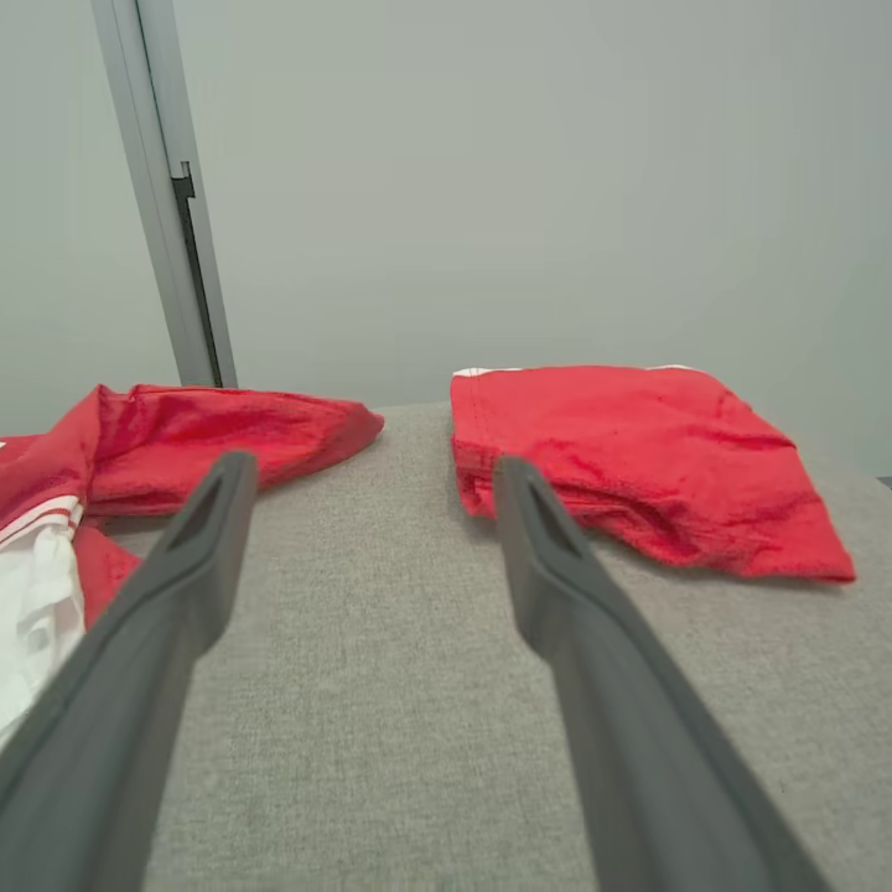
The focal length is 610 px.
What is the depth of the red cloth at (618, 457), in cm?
27.6
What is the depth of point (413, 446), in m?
0.37
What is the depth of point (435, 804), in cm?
18.1
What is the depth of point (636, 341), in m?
0.71
